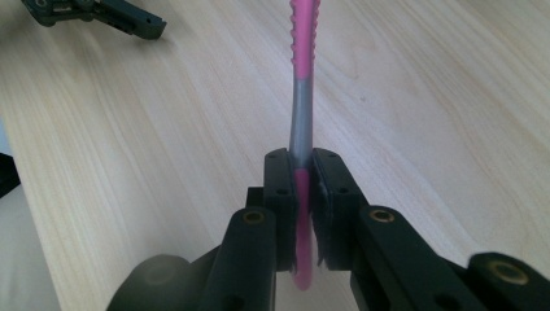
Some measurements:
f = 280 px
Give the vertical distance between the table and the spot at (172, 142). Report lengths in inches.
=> 0.0 inches
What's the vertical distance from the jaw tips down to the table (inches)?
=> 2.3 inches
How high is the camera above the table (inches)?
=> 6.7 inches
